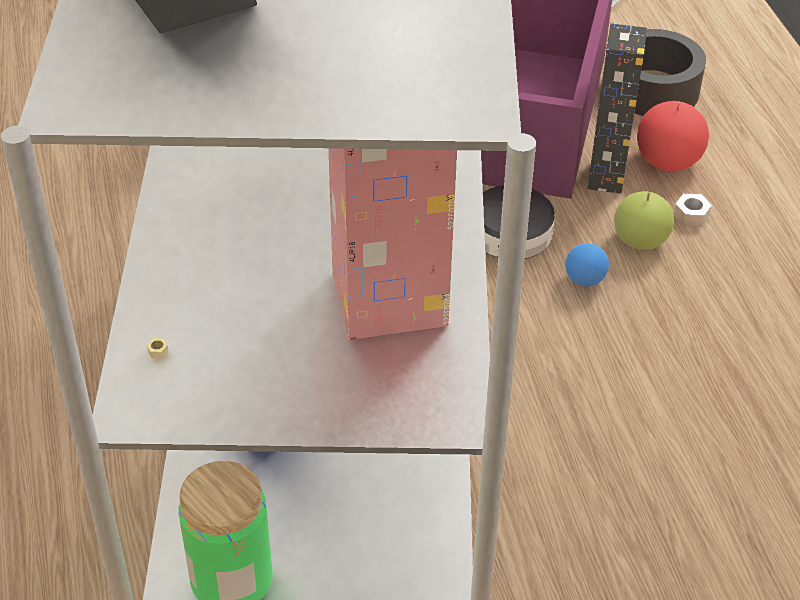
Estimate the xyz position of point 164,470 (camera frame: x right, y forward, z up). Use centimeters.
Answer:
(-20.6, 124.5, -14.9)

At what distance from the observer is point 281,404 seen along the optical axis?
37.85 inches

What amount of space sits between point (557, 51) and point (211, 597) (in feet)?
2.76

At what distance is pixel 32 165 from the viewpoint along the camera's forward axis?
0.76m

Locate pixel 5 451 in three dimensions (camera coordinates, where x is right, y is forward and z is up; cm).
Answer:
(-35.1, 126.6, -13.5)

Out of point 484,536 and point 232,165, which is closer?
point 484,536

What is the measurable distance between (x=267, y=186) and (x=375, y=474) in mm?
284

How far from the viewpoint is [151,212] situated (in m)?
1.10

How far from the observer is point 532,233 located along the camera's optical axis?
142.4cm

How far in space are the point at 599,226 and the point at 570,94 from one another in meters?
0.22

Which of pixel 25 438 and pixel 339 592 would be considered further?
pixel 25 438

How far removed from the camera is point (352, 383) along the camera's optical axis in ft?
3.20

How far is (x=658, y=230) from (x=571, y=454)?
0.913 ft

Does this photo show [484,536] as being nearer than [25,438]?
Yes

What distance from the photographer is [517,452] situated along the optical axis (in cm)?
127.1

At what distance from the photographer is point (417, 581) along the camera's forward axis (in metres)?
1.17

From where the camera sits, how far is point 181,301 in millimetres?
1029
